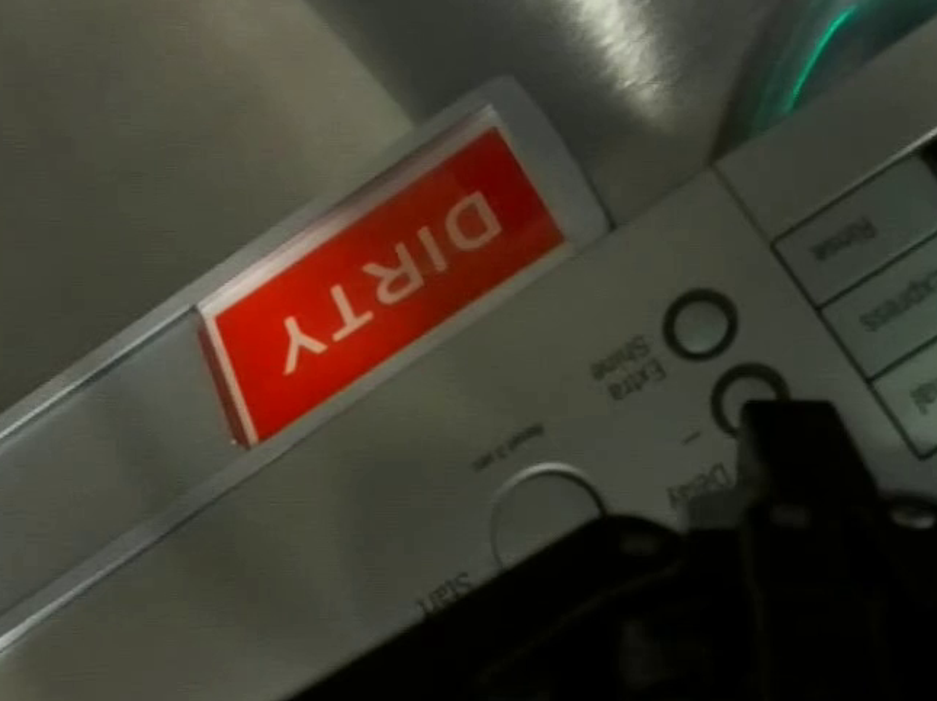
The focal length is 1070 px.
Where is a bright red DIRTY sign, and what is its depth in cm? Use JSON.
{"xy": [388, 286], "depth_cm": 22.0}
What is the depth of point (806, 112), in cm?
19.2
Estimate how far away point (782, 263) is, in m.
0.185
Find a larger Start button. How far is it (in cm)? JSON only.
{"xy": [539, 510], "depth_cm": 18.5}
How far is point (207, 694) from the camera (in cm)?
19.6
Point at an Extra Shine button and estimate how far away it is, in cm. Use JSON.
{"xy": [702, 325], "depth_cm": 18.5}
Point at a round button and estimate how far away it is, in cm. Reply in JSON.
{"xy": [741, 385], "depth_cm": 18.0}
